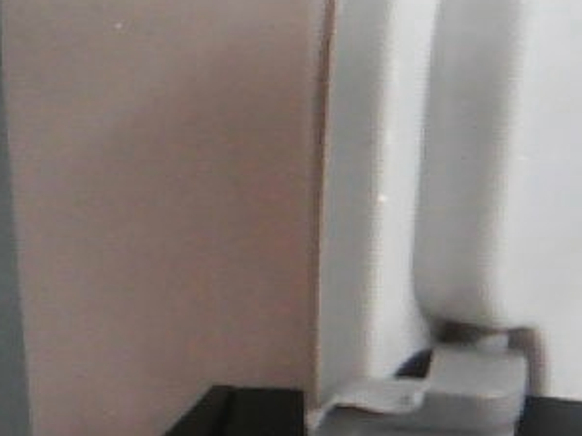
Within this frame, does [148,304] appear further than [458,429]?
Yes

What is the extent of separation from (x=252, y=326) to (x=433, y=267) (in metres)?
0.02

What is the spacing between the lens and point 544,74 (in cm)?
10.3

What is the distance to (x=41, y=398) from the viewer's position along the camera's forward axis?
0.15 meters

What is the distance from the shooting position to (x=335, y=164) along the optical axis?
0.10 meters

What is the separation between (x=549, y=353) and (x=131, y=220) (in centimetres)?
5.6

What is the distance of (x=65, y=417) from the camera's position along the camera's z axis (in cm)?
14.7

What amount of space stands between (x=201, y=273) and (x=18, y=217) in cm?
3.6

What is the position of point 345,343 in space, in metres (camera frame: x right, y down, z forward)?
(0.006, 0.014, 0.109)

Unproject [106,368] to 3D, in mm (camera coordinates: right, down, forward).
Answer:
(-26, 21, 138)

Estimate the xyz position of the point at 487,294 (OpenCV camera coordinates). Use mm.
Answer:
(23, 9, 108)

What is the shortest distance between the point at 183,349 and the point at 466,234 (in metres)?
0.04

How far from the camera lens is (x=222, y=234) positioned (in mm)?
115

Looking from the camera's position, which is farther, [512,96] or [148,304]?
[148,304]

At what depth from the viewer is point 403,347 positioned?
11.1cm

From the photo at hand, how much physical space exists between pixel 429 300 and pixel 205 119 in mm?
33

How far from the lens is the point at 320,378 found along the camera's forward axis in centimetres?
11.2

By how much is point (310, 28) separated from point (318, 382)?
0.04 m

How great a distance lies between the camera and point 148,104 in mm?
116

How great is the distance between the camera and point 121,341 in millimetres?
135

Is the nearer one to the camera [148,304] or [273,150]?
[273,150]
